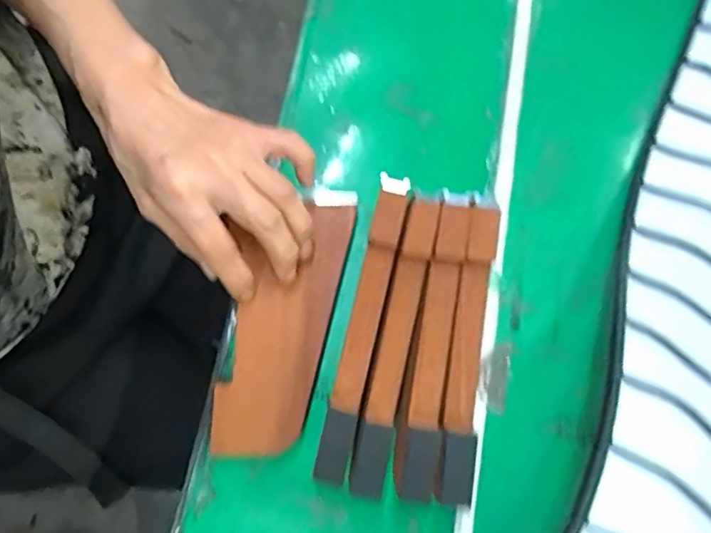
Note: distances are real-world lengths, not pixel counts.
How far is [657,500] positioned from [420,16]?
0.340m

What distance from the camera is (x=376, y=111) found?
379mm

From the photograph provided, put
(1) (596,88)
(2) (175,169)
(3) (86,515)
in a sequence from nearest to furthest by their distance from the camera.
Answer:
(2) (175,169) < (1) (596,88) < (3) (86,515)

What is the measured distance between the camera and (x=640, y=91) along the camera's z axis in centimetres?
38.0

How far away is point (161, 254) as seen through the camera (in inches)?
18.80

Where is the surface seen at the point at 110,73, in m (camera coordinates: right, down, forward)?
(-0.130, -0.102, 0.286)

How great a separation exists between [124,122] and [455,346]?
0.206 metres

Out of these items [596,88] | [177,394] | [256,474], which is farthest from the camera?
[177,394]

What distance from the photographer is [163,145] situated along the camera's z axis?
0.899 ft

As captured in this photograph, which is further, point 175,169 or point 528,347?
point 528,347

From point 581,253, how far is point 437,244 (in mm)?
130

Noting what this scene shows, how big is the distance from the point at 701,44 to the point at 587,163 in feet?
0.461

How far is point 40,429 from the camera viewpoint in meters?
0.394

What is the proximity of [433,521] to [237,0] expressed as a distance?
1252 millimetres

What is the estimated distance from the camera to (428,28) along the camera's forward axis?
395 millimetres

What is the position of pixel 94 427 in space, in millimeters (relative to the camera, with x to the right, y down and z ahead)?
(-204, 126, 423)

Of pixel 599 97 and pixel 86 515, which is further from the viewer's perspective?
pixel 86 515

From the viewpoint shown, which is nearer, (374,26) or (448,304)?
(448,304)

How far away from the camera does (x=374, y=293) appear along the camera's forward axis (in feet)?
0.905

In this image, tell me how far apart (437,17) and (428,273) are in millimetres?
227

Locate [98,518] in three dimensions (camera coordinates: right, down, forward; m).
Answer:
(-0.411, 0.404, 0.866)

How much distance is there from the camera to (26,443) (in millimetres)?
396

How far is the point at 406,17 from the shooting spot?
0.399 meters
